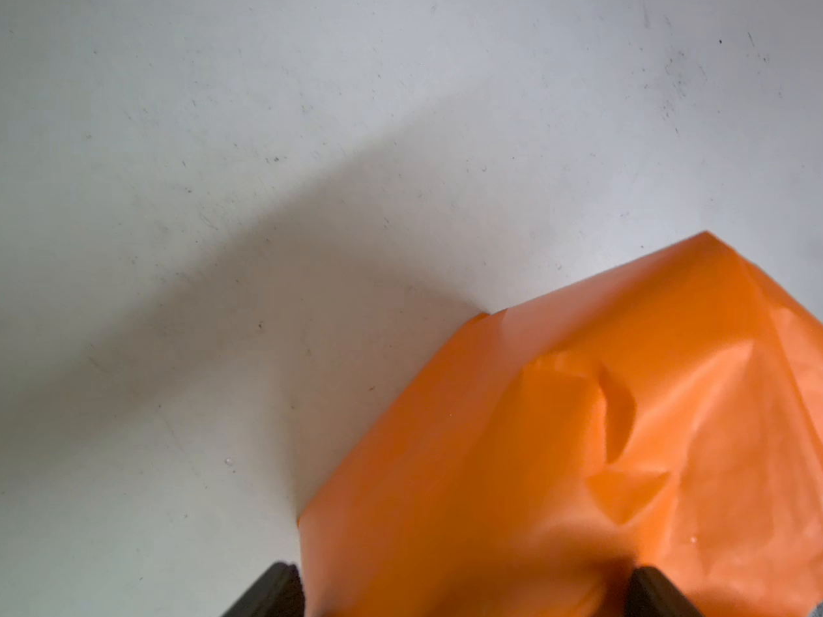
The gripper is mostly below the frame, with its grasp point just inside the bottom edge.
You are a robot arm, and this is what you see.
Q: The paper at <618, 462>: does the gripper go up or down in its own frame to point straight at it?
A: up
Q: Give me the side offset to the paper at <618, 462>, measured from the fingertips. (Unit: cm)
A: right 3.2 centimeters
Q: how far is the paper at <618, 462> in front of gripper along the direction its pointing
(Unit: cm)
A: around 0.8 centimeters
